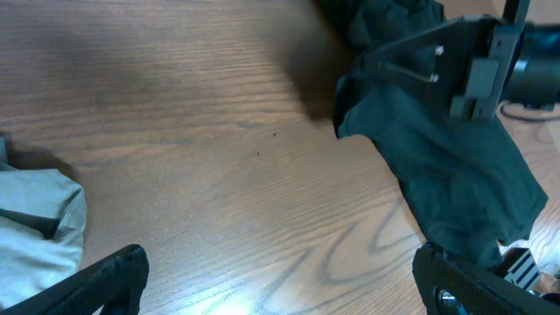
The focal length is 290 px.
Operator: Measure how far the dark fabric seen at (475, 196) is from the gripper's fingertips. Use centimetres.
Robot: 44.2 centimetres
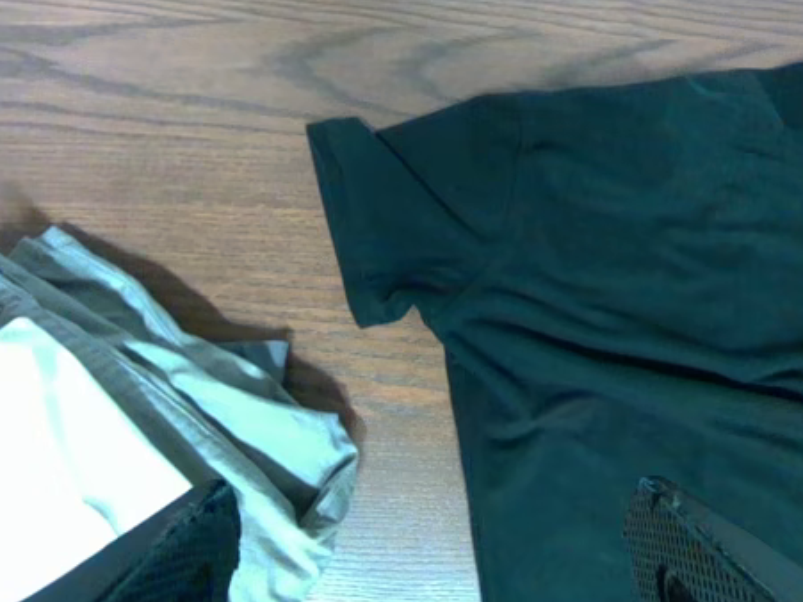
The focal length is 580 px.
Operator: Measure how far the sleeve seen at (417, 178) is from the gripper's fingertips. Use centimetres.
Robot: 34.2 centimetres
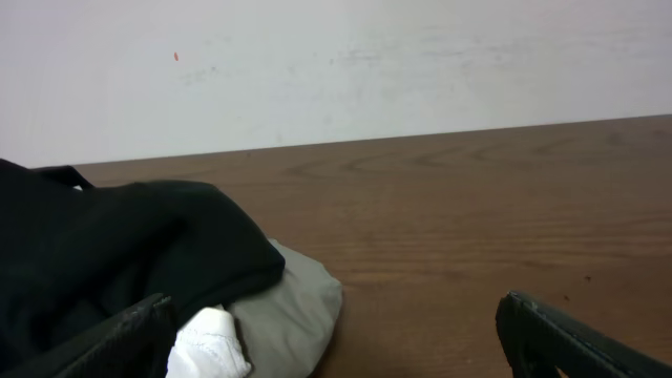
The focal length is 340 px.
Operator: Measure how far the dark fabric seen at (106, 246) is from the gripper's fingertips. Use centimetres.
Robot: 14.7 centimetres
